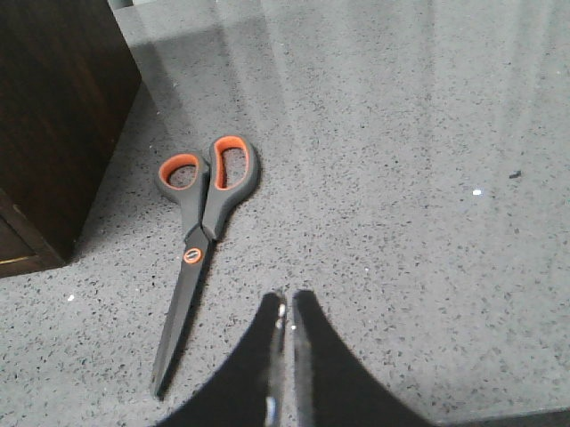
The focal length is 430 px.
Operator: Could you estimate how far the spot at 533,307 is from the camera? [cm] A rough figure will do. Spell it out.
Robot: twenty-one centimetres
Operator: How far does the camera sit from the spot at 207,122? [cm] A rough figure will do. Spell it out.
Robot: thirty-nine centimetres
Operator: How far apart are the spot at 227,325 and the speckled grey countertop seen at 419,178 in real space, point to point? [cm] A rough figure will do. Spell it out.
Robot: fifteen centimetres
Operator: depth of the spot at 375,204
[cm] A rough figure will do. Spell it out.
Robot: twenty-eight centimetres
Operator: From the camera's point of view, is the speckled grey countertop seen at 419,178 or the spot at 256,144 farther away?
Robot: the spot at 256,144
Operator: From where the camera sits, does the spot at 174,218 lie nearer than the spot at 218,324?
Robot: nope
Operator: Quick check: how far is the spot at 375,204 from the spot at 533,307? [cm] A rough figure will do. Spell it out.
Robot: ten centimetres
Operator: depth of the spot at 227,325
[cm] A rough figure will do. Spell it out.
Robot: twenty-three centimetres
